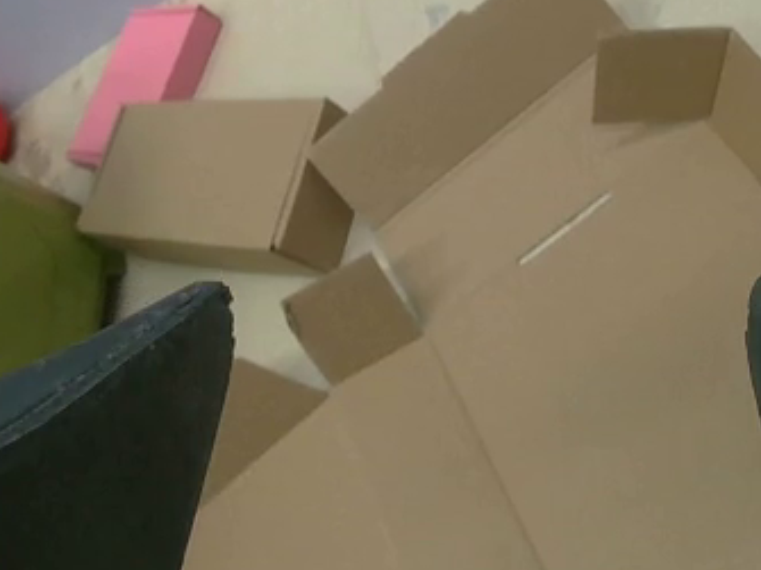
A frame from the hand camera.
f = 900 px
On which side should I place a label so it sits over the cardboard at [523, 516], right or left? Right
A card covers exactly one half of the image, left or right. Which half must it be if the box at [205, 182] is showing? Right
